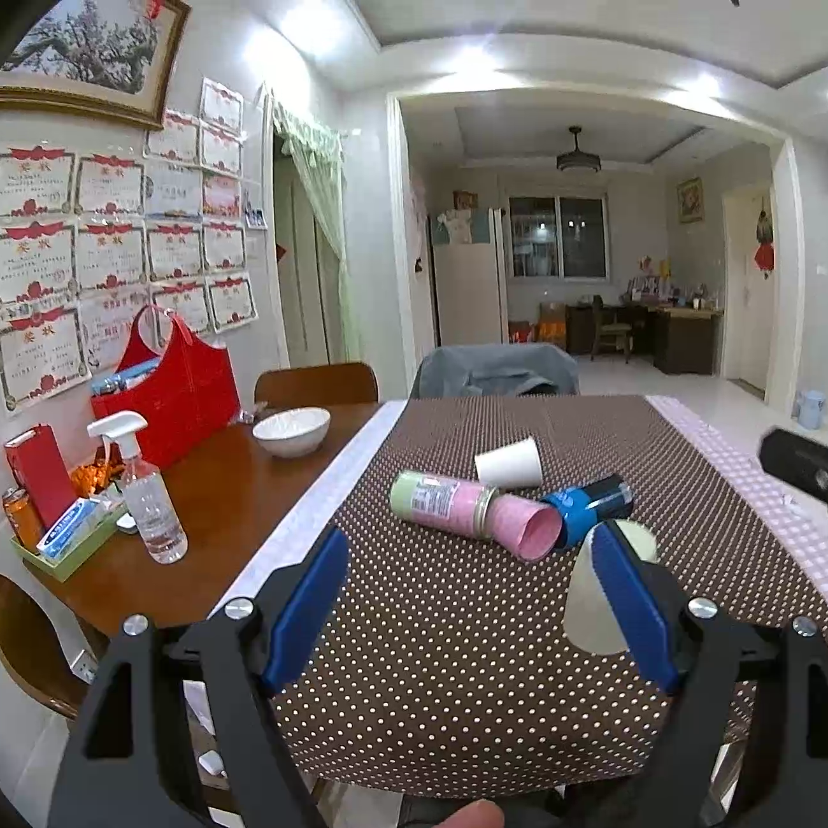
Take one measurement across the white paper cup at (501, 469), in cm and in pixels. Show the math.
True span ≈ 8.8 cm
Edges: (477, 475), (540, 460)
Span in the image = sqrt((540 - 477)^2 + (475 - 460)^2) = 65 px
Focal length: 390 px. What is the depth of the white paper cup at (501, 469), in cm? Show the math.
Depth = focal length * true span / span in the image = 390 * 8.8 / 65 = 52.8 cm
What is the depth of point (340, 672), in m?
0.28
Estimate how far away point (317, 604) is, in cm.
8.4
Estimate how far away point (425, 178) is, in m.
3.41
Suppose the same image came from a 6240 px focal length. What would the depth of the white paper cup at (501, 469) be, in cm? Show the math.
Depth = focal length * true span / span in the image = 6240 * 8.8 / 65 = 844.8 cm
